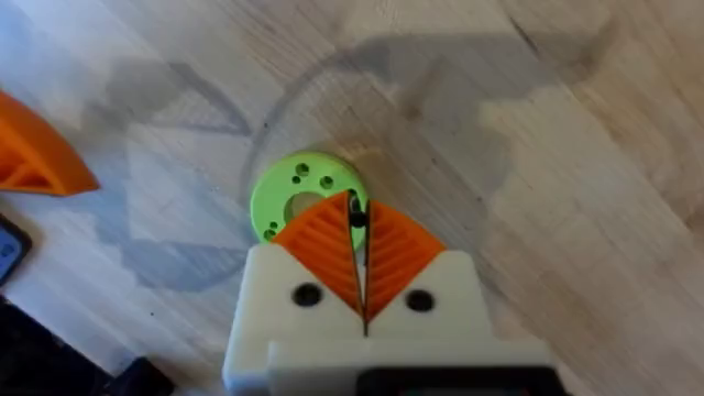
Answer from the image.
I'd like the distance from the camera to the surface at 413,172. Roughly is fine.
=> 30 cm
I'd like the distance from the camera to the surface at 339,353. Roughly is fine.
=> 10 cm
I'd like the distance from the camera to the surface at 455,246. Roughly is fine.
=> 31 cm
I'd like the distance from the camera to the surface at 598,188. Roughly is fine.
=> 29 cm
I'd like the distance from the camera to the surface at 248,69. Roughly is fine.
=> 28 cm
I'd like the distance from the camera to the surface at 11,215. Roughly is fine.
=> 33 cm
